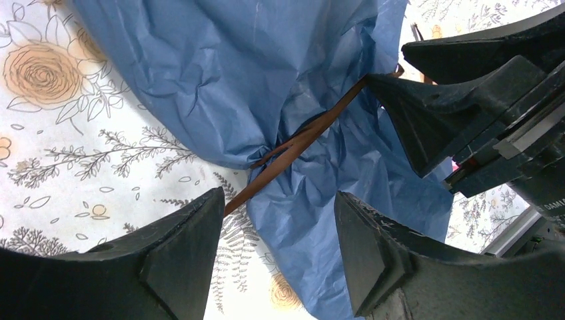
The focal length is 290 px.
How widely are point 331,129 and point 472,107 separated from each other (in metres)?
0.091

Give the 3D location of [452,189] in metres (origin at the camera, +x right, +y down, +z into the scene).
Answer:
(0.100, 0.016, 0.169)

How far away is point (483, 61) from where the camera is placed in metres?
0.160

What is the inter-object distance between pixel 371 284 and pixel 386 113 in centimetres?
14.8

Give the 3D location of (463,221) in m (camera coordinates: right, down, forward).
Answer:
(0.223, 0.073, 0.353)

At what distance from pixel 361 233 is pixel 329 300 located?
0.458 ft

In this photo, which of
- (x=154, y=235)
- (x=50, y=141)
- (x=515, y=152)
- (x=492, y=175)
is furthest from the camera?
(x=50, y=141)

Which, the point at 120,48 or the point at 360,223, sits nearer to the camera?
the point at 360,223

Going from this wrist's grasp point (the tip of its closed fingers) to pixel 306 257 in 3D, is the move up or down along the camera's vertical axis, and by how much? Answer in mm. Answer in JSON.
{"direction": "down", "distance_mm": 48}

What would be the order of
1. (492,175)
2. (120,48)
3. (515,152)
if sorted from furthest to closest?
(120,48) > (492,175) > (515,152)

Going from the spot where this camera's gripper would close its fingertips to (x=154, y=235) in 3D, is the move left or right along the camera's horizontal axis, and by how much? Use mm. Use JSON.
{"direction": "left", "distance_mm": 36}

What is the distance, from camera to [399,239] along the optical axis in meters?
0.082

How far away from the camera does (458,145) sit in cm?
13.9

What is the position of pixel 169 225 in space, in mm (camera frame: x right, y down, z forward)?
(-38, 21, 94)

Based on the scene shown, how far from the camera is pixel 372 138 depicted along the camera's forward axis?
0.207m

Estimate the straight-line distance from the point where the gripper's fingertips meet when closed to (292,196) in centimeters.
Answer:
4.5

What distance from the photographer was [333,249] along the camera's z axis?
20.7cm

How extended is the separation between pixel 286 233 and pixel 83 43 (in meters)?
0.187

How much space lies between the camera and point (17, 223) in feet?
0.564

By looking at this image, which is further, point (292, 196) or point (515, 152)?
point (292, 196)

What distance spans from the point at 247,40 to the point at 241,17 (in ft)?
0.038

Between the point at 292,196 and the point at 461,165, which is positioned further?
the point at 292,196

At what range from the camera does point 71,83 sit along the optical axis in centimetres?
18.6

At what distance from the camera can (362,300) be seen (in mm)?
100

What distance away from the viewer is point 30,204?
17.5 cm

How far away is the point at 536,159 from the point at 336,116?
0.111 m

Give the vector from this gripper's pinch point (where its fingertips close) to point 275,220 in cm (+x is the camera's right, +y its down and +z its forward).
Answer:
(-0.4, 2.1, 4.9)
